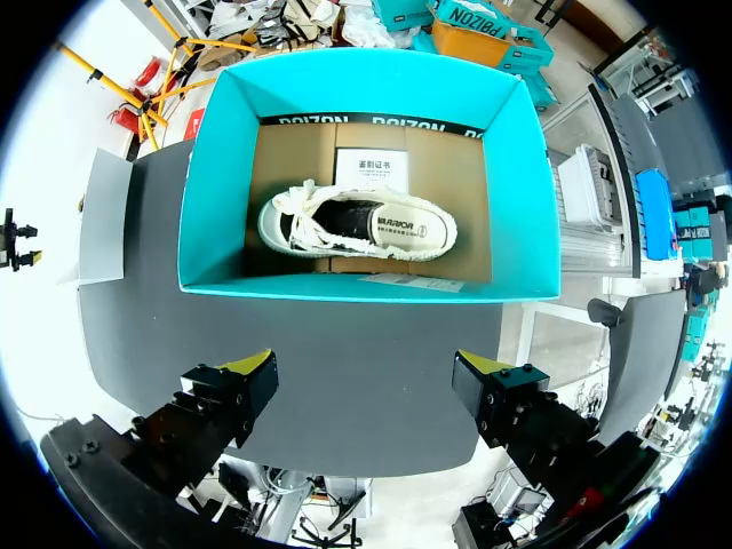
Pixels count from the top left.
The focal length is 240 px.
The estimated depth of the spot at x=383, y=350 from the camera is 350 millimeters.
The spot at x=275, y=217 appears at a camera distance of 287 millimeters.
The range from the camera to the spot at x=361, y=182 is 348 millimeters.
The distance between the camera and the spot at x=484, y=238 comes out to 346 millimeters.
In this image, the depth of the spot at x=528, y=184 is roughly 240 millimeters.
A string stretched from the spot at x=484, y=238 to the spot at x=361, y=182 would measure 209 millimeters.
Along the camera's viewing axis, the spot at x=370, y=427 is 352 millimeters out.
The real-world distance between the spot at x=383, y=350 and the spot at x=275, y=217 is approximately 243 millimeters.
